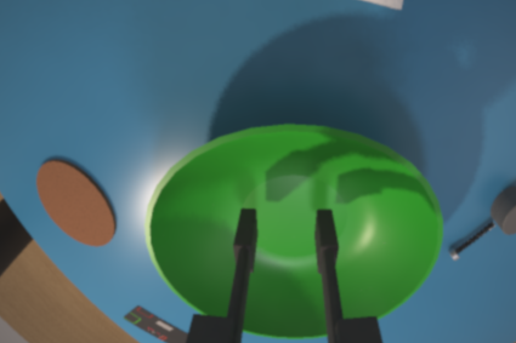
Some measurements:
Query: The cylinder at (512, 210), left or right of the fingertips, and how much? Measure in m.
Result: Best guess: 0.160 m right.
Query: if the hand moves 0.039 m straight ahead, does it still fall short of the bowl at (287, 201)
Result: no
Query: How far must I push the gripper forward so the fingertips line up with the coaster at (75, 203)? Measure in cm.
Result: Roughly 2.1 cm.
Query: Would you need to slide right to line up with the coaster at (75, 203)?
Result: no
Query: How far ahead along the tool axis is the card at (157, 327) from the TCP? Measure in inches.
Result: Looks like 0.8 in.
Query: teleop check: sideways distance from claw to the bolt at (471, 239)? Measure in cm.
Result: Should be 14.4 cm right.
